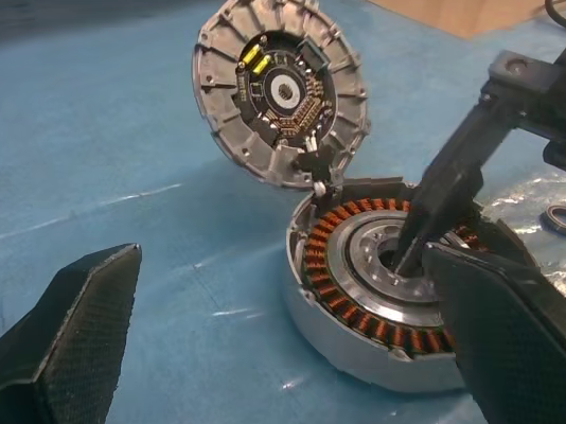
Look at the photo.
Does the lid fit in 50 millimetres of space side to side? no
